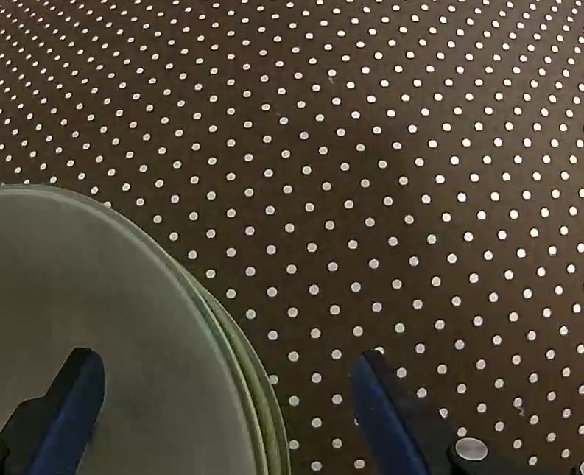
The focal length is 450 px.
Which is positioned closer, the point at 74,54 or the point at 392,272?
the point at 392,272

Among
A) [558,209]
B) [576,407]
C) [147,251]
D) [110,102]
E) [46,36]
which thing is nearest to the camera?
[147,251]

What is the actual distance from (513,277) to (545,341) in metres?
0.030

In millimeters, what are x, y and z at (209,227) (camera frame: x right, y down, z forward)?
(-34, -4, 185)

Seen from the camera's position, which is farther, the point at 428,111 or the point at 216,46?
the point at 216,46

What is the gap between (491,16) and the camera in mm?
213

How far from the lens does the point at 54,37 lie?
231mm

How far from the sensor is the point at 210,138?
0.651 ft

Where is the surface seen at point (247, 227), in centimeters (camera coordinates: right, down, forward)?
(-1.8, -0.4, 18.4)

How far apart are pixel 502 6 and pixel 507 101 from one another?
70 mm

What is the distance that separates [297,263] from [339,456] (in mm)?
76

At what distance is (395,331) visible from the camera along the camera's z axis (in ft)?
0.551

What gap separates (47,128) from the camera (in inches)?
8.19

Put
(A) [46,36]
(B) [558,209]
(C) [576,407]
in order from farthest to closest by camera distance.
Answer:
(A) [46,36] > (B) [558,209] > (C) [576,407]

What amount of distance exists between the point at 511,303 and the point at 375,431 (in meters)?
0.103

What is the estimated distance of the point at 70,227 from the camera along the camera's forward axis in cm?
8.5

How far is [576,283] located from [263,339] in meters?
0.135

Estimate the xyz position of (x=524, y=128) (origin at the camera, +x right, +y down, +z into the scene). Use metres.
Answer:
(0.111, -0.050, 0.191)

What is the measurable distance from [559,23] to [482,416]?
0.216 meters

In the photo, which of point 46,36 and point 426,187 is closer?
point 426,187

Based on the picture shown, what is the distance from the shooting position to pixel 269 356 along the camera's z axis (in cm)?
16.8

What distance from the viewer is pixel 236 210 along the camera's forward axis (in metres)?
0.187

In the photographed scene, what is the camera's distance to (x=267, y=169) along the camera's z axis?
192mm
